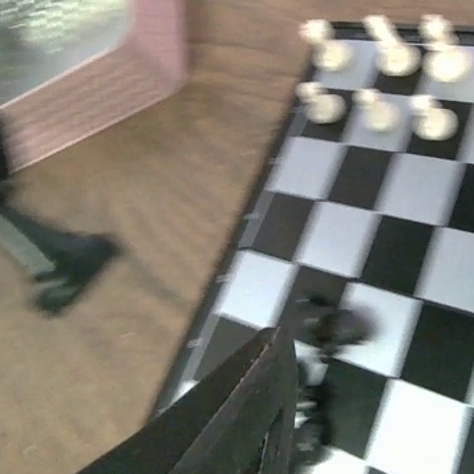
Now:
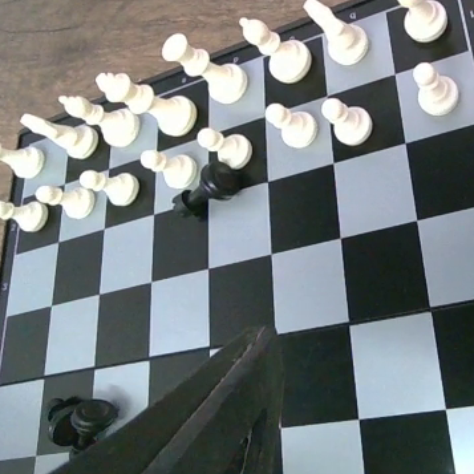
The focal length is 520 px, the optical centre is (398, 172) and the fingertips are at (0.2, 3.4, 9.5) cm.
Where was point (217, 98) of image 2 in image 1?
out of view
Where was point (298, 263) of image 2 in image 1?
out of view
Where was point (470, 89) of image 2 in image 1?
out of view
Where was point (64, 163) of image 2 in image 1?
[365, 71]
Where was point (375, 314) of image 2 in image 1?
out of view
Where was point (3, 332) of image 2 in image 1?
[267, 202]
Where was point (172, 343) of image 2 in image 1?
[448, 296]
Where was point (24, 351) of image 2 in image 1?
[281, 229]
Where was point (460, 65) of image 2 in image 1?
out of view
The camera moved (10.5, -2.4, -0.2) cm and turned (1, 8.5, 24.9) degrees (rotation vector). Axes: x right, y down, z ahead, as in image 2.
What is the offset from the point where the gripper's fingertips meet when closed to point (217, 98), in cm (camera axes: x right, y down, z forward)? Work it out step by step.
Same point in image 1: out of view, so can't triangulate
Depth by eye: about 24.2 cm
Right of the camera = (x - centre x) * depth / focal length = (217 - 398) * 24.2 / 520 = -8.4 cm
Down from the camera = (y - centre y) * depth / focal length = (98 - 172) * 24.2 / 520 = -3.4 cm
From the fingertips = (right, down, depth) - fingertips = (-8.4, -3.4, 24.2) - (0.2, 3.4, 9.5) = (-8.6, -6.8, 14.7) cm
Would closing now pinch that exact spot? no
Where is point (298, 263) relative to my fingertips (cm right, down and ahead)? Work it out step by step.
Same point in image 1: out of view, so can't triangulate
Depth by eye: about 20.5 cm
Right of the camera = (x - centre x) * depth / focal length = (298 - 398) * 20.5 / 520 = -3.9 cm
Down from the camera = (y - centre y) * depth / focal length = (263 - 172) * 20.5 / 520 = 3.6 cm
From the fingertips = (right, down, depth) - fingertips = (-3.9, 3.6, 20.5) - (0.2, 3.4, 9.5) = (-4.1, 0.2, 11.0) cm
Would closing now pinch that exact spot? no
